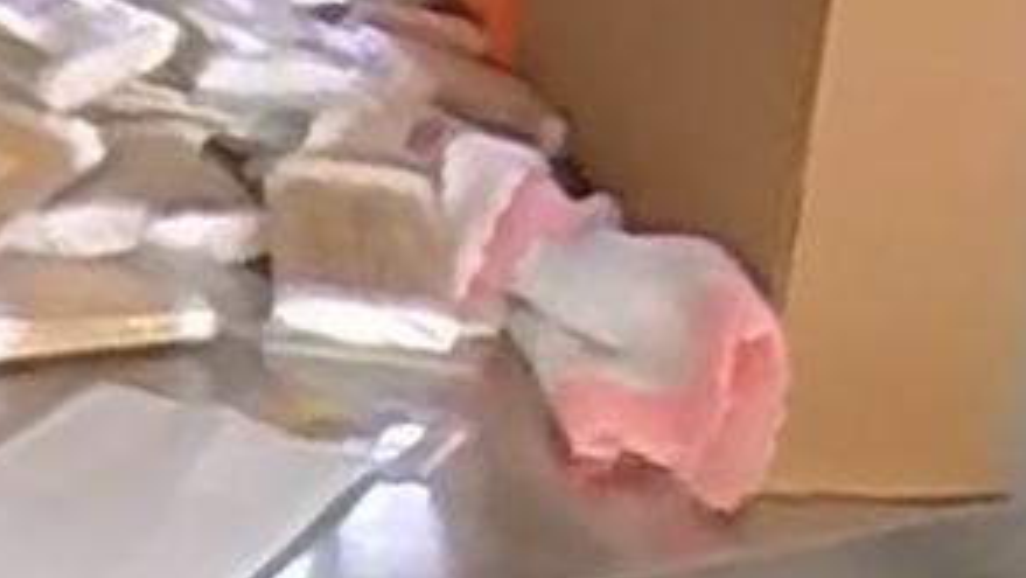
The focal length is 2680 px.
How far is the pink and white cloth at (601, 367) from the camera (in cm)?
80.7
